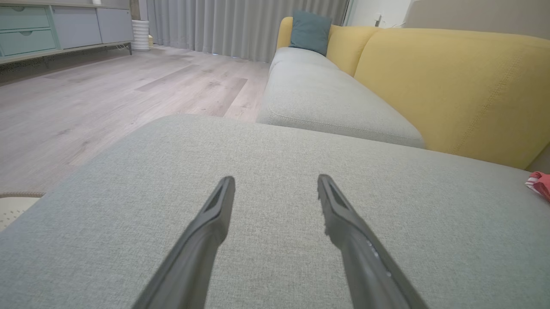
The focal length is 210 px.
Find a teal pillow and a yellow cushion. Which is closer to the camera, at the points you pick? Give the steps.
Teal pillow: pixel (310, 24), depth ~ 244.4 cm
Yellow cushion: pixel (462, 80), depth ~ 62.5 cm
Depths: 62.5 < 244.4
Closer to the camera: yellow cushion
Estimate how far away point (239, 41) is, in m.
3.37
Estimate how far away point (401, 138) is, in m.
0.67
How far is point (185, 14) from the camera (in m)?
3.17
